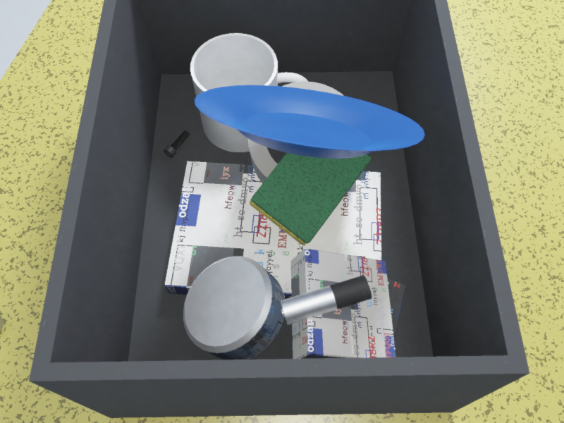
Estimate depth: the can @ x=233, y=309.
(A) 17.5 in
(B) 8.4 in

(A)

Checking: how far is the plate @ x=309, y=120 from point x=486, y=262?
(A) 7.2 in
(B) 26.1 in
(C) 11.1 in
(D) 17.0 in

(A)

Is the battery @ x=326, y=299 more in the foreground than the plate @ x=309, y=120?
(A) No
(B) Yes

(B)

How far into the scene is point x=216, y=299, counting from the camera?
(A) 5.5 in
(B) 9.9 in
(C) 32.7 in
(D) 18.0 in

(D)

Is it point x=417, y=255 or the sponge @ x=306, y=192 that's farther from the camera?
(A) point x=417, y=255
(B) the sponge @ x=306, y=192

(A)

